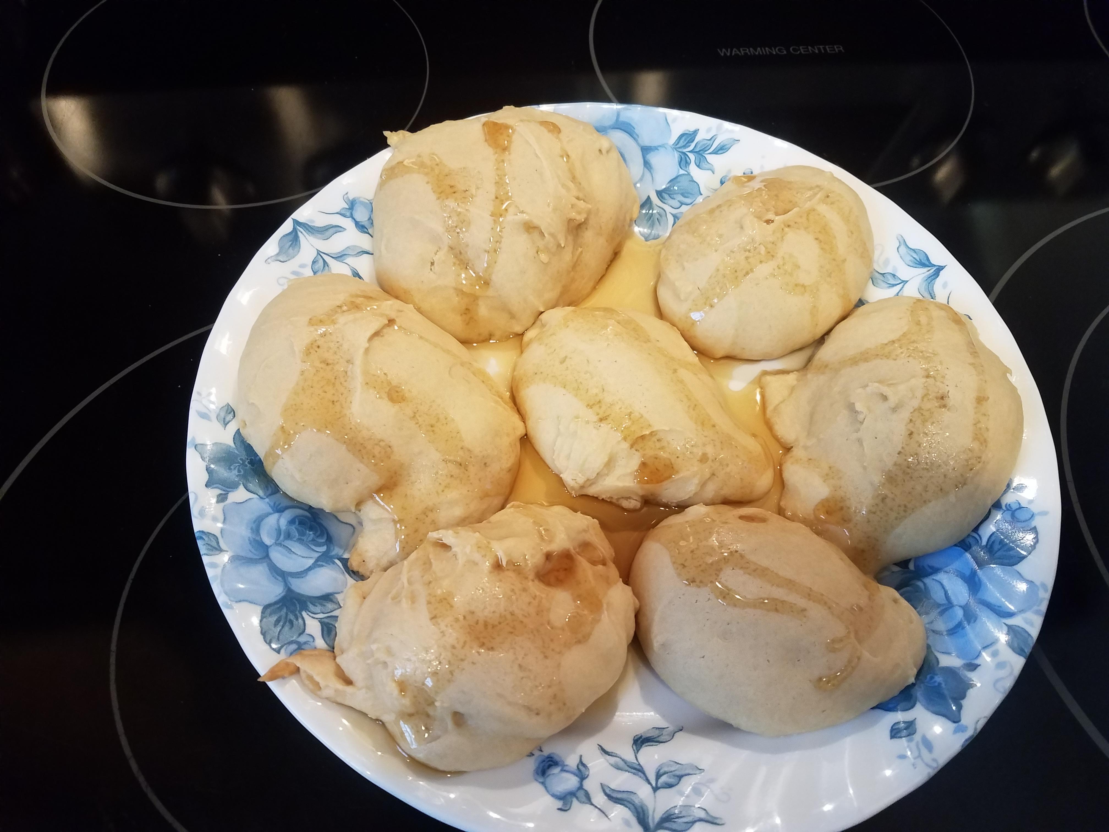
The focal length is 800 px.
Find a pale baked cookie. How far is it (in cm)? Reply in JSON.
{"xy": [482, 639], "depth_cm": 23.3}
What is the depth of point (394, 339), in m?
0.275
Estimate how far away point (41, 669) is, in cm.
29.5
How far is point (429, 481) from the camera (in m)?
0.269
